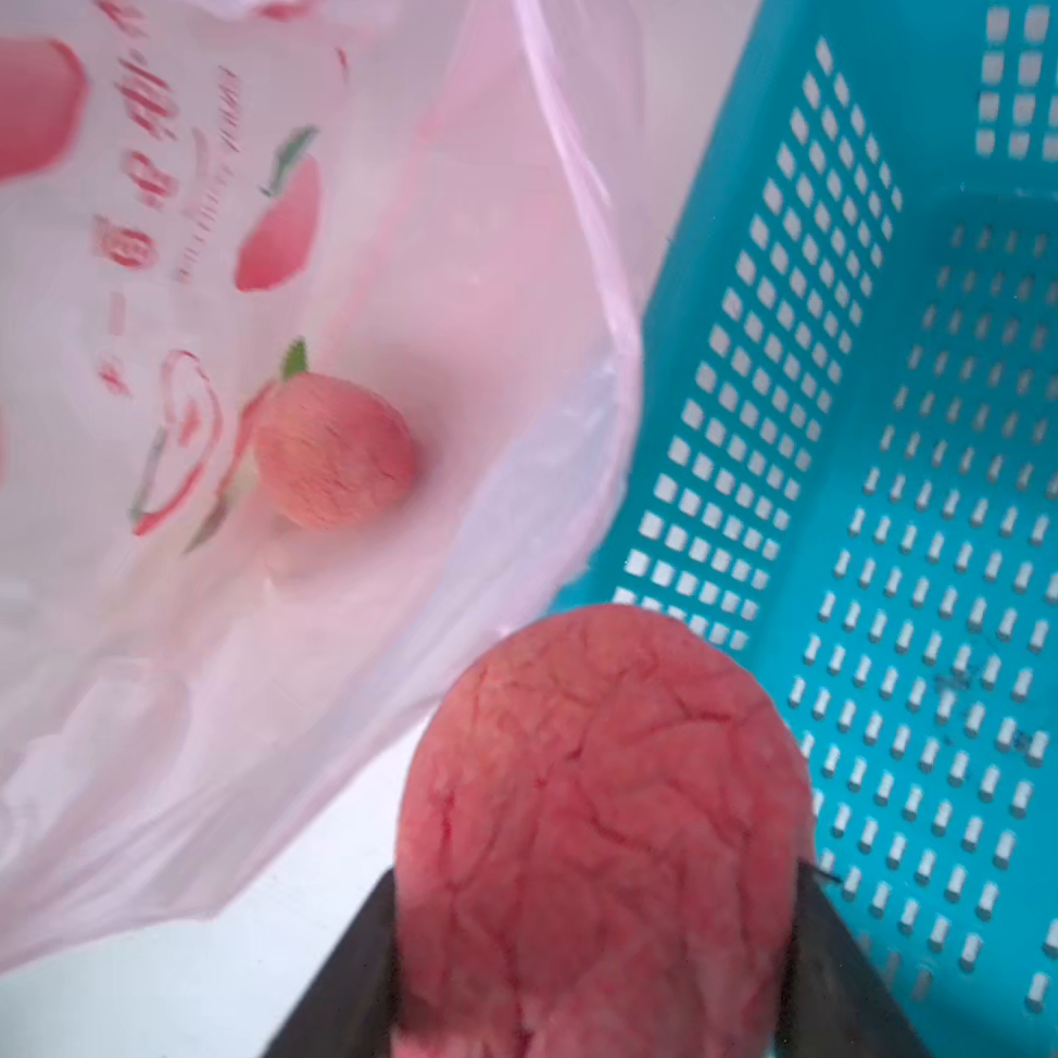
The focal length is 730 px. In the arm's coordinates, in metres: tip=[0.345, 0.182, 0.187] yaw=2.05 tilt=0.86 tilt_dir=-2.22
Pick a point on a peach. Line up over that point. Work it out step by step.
Peach: at (608, 814)
Where the gripper would land: (829, 803)
Gap right in the image: about 0.012 m (measured parallel to the ground, though from here the point appears left of the landing spot)
Gap up in the image: about 0.013 m
Image right, in the arm's axes = (cos(yaw), sin(yaw)) = (cos(2.05), sin(2.05)) = (-0.461, 0.887)
Image up, in the arm's axes = (-sin(yaw), cos(yaw)) = (-0.887, -0.461)
Move = gap right * image right + gap up * image up = 0.012 * (-0.461, 0.887) + 0.013 * (-0.887, -0.461) = (-0.017, 0.005) m
New position = tip + move = (0.345, 0.182) + (-0.017, 0.005) = (0.328, 0.187) m
Distance to move = sqrt((-0.017)^2 + 0.005^2) = 0.018 m
Lined up already (within 0.02 m)? 0.018 < 0.02, so yes
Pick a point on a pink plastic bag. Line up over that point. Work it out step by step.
Pink plastic bag: at (160, 112)
Where the gripper would land: (829, 803)
Gap right in the image: about -0.137 m
Gap up in the image: about 0.174 m
Image right, in the arm's axes = (cos(yaw), sin(yaw)) = (cos(2.05), sin(2.05)) = (-0.461, 0.887)
Image up, in the arm's axes = (-sin(yaw), cos(yaw)) = (-0.887, -0.461)
Move = gap right * image right + gap up * image up = -0.137 * (-0.461, 0.887) + 0.174 * (-0.887, -0.461) = (-0.091, -0.202) m
New position = tip + move = (0.345, 0.182) + (-0.091, -0.202) = (0.254, -0.020) m
Distance to move = sqrt((-0.091)^2 + (-0.202)^2) = 0.222 m
Lined up already (within 0.02 m)? 0.222 >= 0.02, so no
